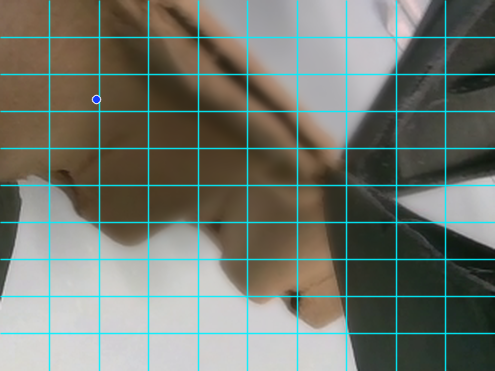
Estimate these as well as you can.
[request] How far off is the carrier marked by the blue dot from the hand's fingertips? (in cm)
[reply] 3.8cm
